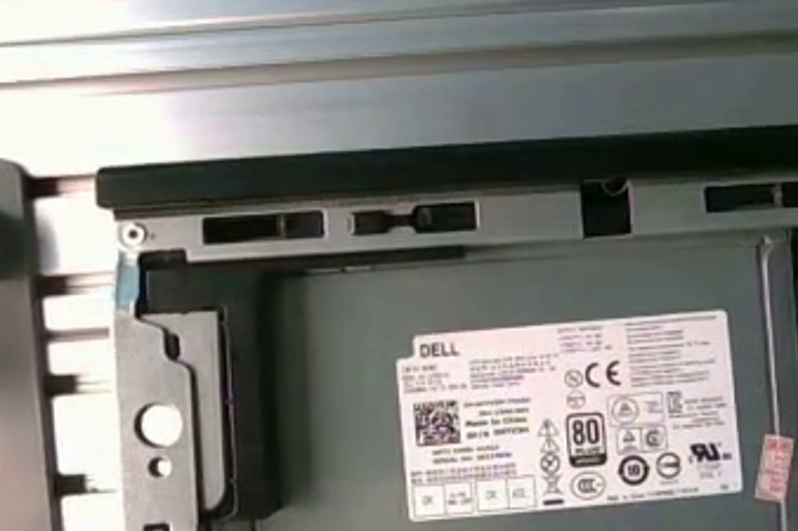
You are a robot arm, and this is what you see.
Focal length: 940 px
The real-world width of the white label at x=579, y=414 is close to 4.2 centimeters.
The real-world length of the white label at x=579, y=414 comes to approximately 7.7 centimeters.
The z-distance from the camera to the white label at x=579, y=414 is 21.6 centimeters.
